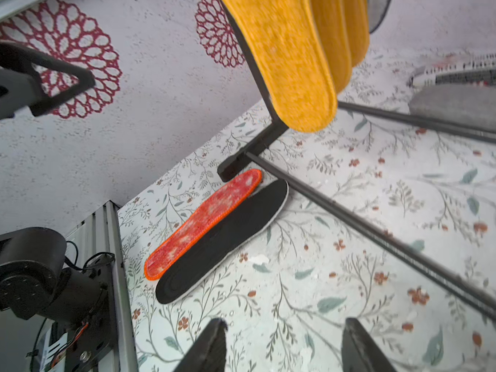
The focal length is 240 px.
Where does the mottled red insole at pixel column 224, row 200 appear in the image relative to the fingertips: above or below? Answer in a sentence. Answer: In the image, the mottled red insole at pixel column 224, row 200 is above the fingertips.
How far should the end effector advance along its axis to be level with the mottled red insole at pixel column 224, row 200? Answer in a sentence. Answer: Depth-wise, along the approach, the mottled red insole at pixel column 224, row 200 lies in front of the fingers by 312mm.
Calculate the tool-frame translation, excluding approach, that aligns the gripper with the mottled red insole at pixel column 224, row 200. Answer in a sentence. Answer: To center the mottled red insole at pixel column 224, row 200 on the tool axis, the gripper moves 106mm to the left and 111mm down.
